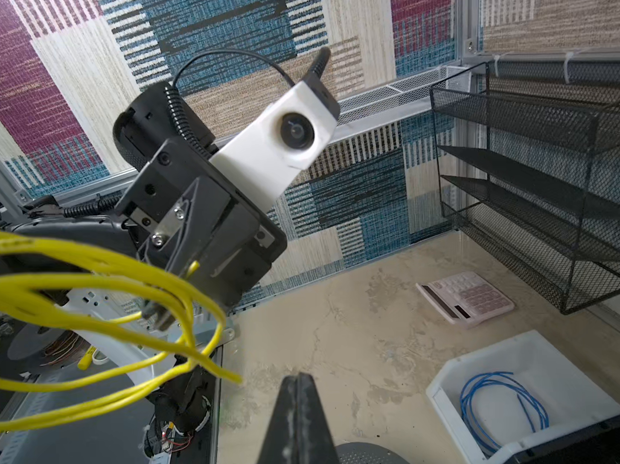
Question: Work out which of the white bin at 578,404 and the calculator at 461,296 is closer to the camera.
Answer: The white bin

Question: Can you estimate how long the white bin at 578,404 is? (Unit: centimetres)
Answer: 18.5 cm

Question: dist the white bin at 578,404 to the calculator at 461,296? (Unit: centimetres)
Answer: 23.1 cm

